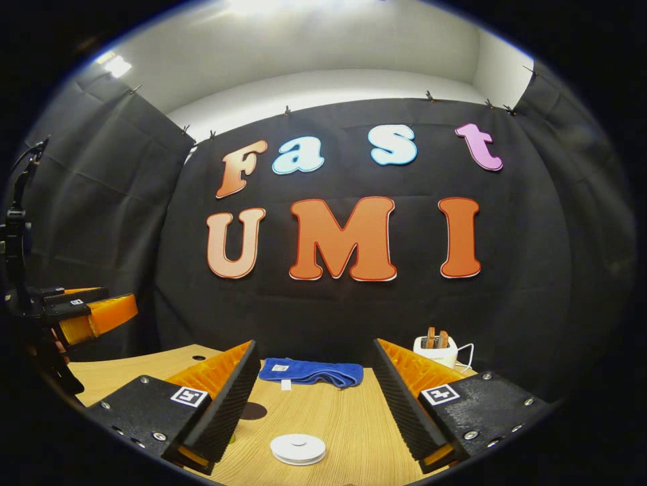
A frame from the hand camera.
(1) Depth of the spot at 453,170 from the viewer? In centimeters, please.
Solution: approx. 67.9cm
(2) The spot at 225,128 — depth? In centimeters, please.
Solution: approx. 122.3cm
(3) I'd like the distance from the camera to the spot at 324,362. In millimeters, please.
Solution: approx. 654mm
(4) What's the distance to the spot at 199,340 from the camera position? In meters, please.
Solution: approx. 0.729m
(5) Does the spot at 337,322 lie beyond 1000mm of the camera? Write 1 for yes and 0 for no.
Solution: 0
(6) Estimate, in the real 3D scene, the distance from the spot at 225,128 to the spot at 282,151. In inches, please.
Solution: approx. 29.1in
